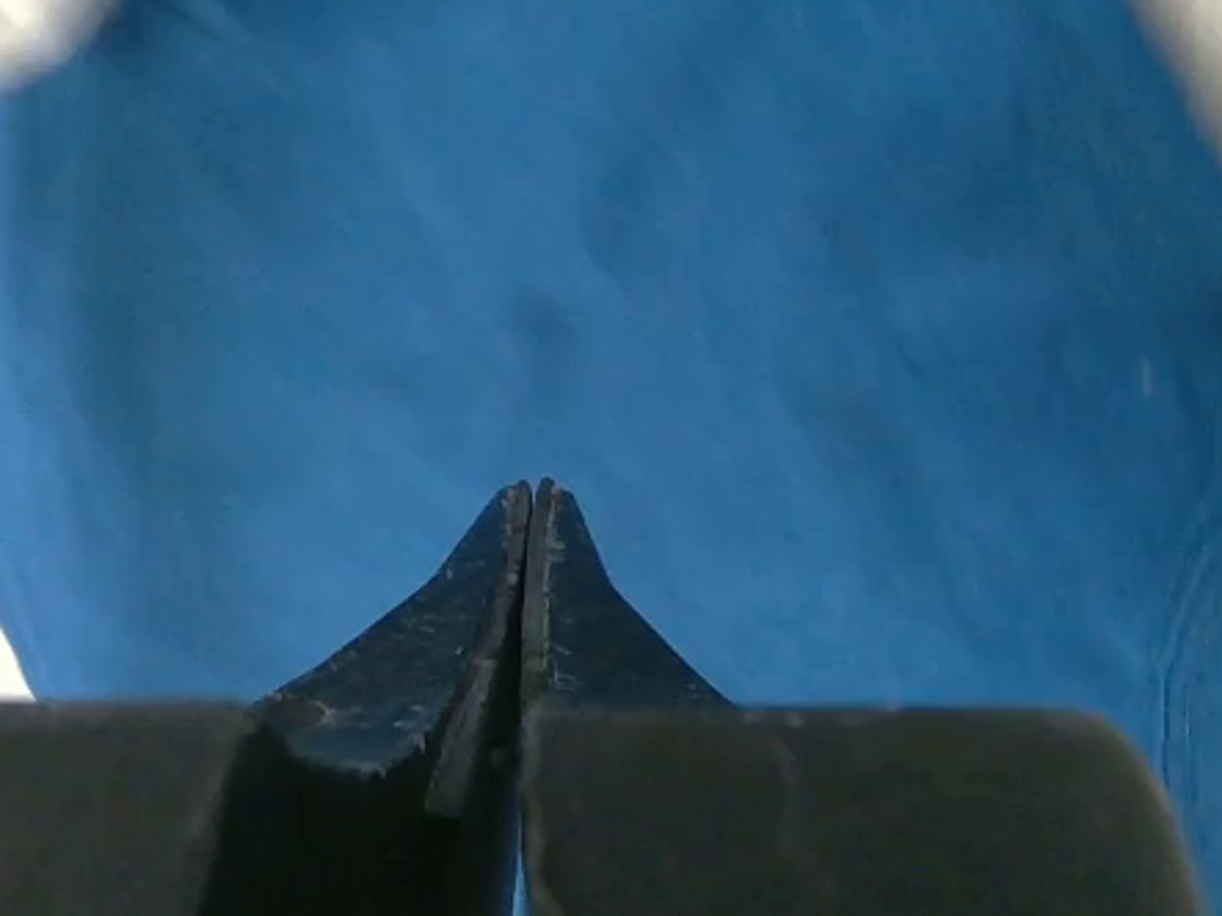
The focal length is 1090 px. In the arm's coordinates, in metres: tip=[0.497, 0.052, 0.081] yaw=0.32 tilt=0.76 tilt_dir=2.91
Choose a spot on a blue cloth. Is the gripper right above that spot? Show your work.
Blue cloth: pixel (641, 111)
Going straight down, the gripper lands at: (768, 347)
Offset right in the image ≈ -0.029 m
Offset up in the image ≈ 0.038 m
Image right, in the arm's axes = (cos(yaw), sin(yaw)) = (cos(0.32), sin(0.32)) = (0.949, 0.315)
Image up, in the arm's axes = (-sin(yaw), cos(yaw)) = (-0.315, 0.949)
Move = offset right × image right + offset up × image up = -0.029 × (0.949, 0.315) + 0.038 × (-0.315, 0.949) = (-0.039, 0.027) m
Target = tip + move = (0.497, 0.052) + (-0.039, 0.027) = (0.458, 0.079) m
Length of the move = √((-0.039)² + 0.027²) = 0.047 m
Lined up (within 0.02 m)? 0.047 ≥ 0.02, so no
